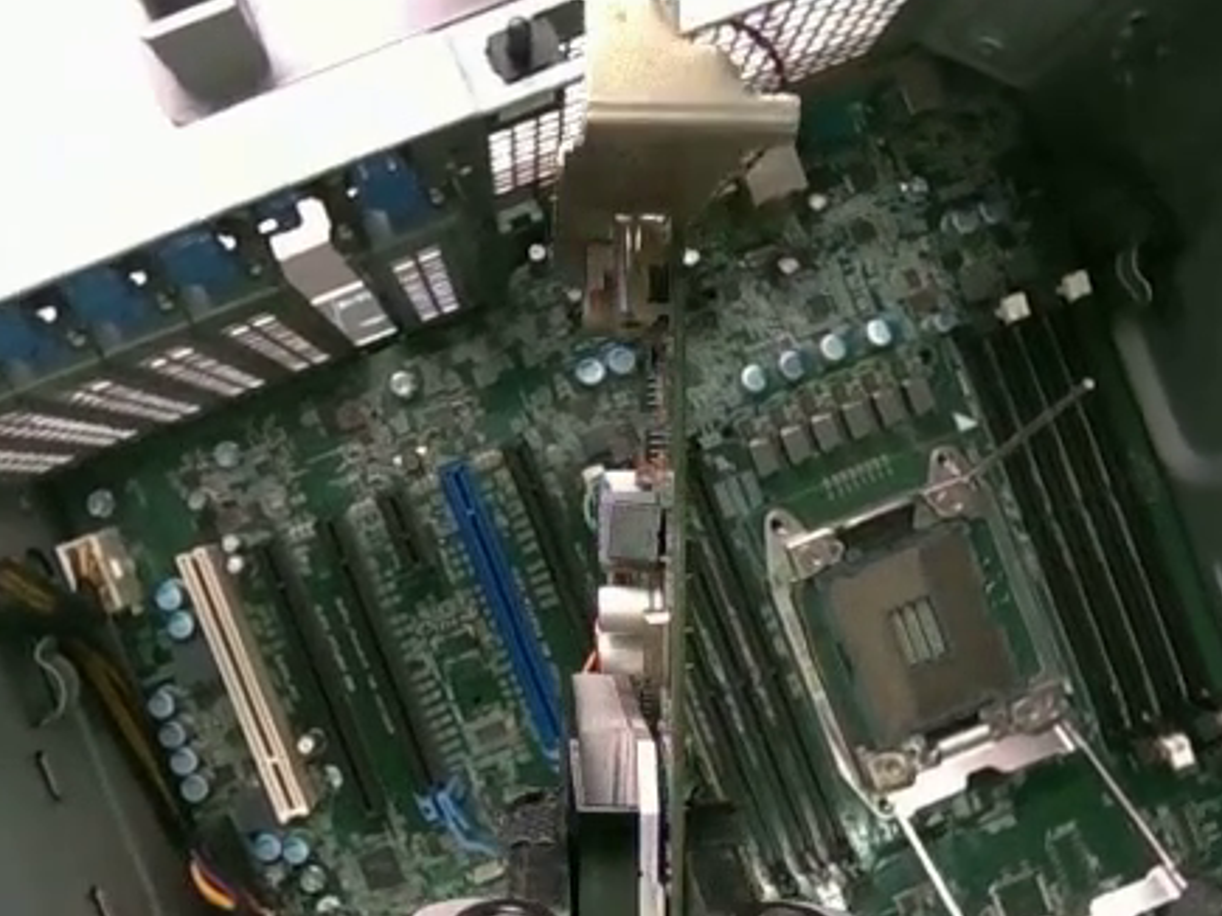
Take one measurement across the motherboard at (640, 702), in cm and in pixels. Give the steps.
Actual size ≈ 30.3 cm
Opposite edges: (258, 861), (1163, 486)
Size in the image = sqrt((1163 - 258)^2 + (861 - 486)^2) = 980 px
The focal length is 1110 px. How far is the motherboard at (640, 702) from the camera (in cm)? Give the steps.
Distance = focal length * actual size / size in the image = 1110 * 30.3 / 980 = 34.3 cm
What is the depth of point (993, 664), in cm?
34.2
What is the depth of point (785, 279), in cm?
34.2
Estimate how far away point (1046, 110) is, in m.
0.331
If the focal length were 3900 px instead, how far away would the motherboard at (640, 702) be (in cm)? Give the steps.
Distance = focal length * actual size / size in the image = 3900 * 30.3 / 980 = 120.6 cm
